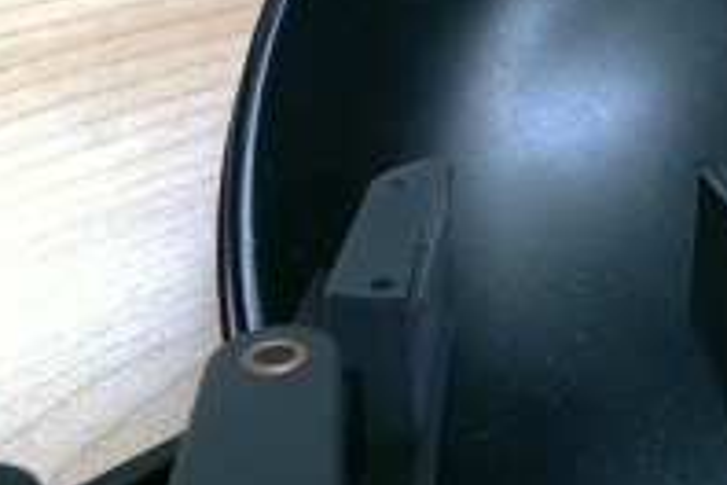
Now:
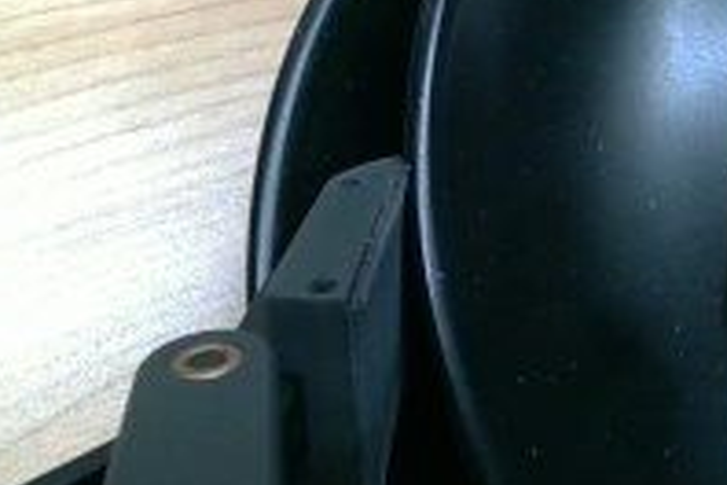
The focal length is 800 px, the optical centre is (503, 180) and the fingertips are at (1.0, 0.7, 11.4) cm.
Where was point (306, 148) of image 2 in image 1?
[269, 159]
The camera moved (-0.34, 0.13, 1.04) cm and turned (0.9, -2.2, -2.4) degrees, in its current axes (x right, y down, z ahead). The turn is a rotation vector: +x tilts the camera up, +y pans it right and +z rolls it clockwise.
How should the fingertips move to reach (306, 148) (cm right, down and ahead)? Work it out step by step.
In image 1: (269, 159)
Lens distortion: small, but the point shifts too little to triangulate reliably
Depth by eye ≈ 9.7 cm
Right of the camera = (x - centre x) × depth / focal length = (306 - 503) × 9.7 / 800 = -2.4 cm
Down from the camera = (y - centre y) × depth / focal length = (148 - 180) × 9.7 / 800 = -0.4 cm
Offset = (right, down, depth) - fingertips = (-2.4, -0.4, 9.7) - (1.0, 0.7, 11.4) = (-3.4, -1.1, -1.7) cm
Between the fingers? maybe
